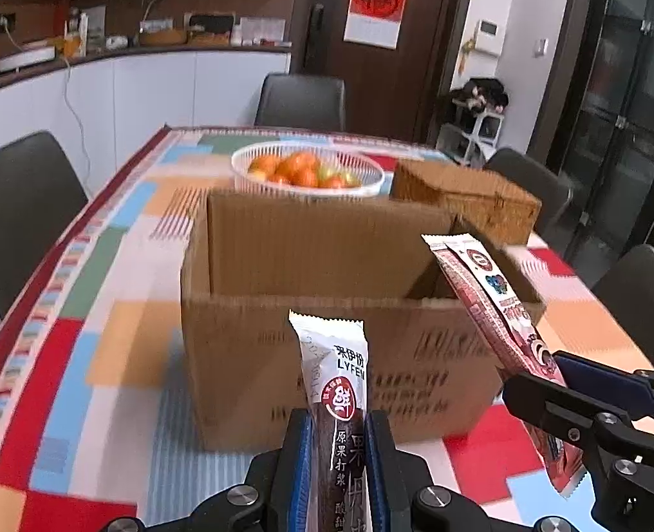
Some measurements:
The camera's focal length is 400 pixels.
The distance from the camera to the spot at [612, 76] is 131.5 cm.
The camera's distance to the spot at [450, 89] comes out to 219.8 cm.
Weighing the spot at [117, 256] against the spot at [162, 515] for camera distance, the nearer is the spot at [162, 515].
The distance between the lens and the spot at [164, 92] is 172.4 cm.
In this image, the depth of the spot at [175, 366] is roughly 34.2 cm.
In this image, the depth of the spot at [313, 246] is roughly 34.7 cm.
